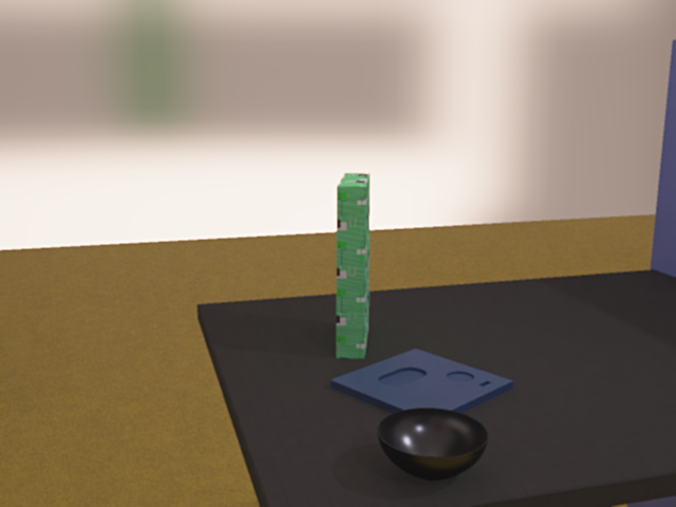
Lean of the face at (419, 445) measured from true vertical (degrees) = 51
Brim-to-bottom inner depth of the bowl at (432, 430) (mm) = 41
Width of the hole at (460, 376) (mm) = 37
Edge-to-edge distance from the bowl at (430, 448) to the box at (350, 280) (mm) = 269
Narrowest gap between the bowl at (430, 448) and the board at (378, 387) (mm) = 48
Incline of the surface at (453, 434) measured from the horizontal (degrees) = 52
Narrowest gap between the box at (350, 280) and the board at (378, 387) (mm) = 42
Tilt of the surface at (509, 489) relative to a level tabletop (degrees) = 0
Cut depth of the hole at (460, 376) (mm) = 3
